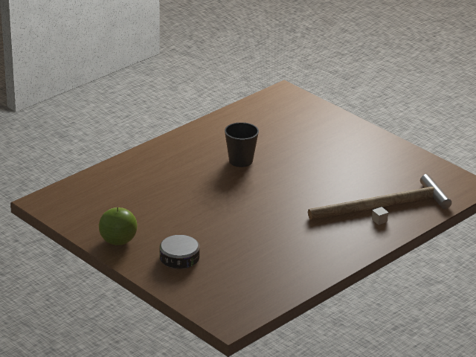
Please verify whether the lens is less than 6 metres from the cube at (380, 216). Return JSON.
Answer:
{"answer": true}
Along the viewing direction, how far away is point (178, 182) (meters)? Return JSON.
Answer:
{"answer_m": 3.59}
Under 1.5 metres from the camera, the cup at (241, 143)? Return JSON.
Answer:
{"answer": false}
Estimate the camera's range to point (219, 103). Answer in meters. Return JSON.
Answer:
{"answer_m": 5.27}
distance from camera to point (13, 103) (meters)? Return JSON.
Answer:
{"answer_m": 5.18}
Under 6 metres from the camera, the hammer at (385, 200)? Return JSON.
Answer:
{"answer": true}
